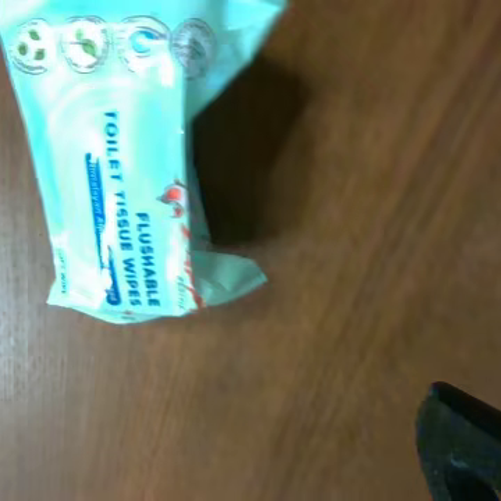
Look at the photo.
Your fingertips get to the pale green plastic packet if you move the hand 21 mm left, 65 mm up and 53 mm forward.
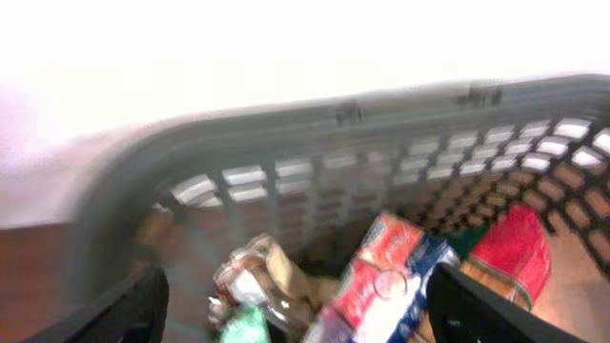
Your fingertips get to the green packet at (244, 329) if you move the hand 57 mm left, 188 mm down and 125 mm forward.
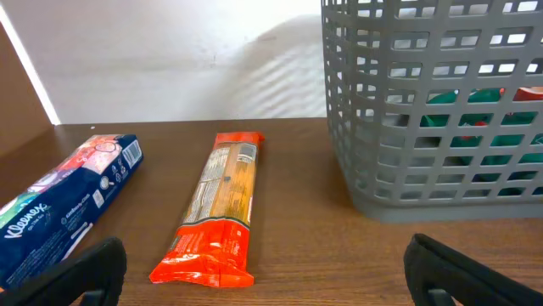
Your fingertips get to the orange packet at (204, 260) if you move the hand 63 mm left, 133 mm down and 119 mm forward.
